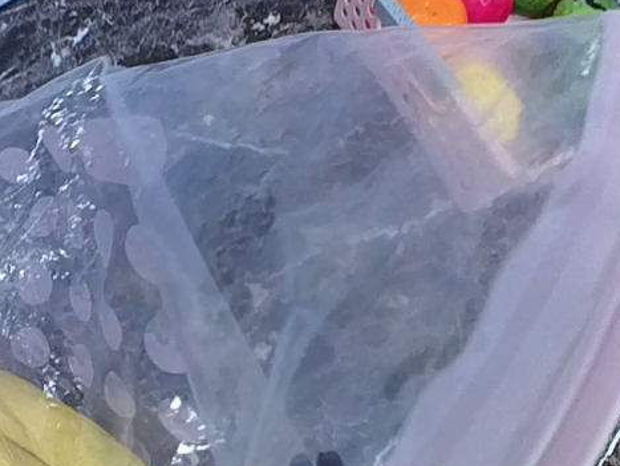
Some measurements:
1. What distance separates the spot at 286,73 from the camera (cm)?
Approximately 31.5 centimeters.
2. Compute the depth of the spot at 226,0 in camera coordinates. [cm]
Estimated at 34.2 centimeters.
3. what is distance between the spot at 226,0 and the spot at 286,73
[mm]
roughly 98 millimeters
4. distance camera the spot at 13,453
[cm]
21.0 centimeters from the camera.
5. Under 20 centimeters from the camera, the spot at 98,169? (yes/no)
No.
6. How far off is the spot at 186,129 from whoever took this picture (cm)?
Estimated at 30.2 centimeters.
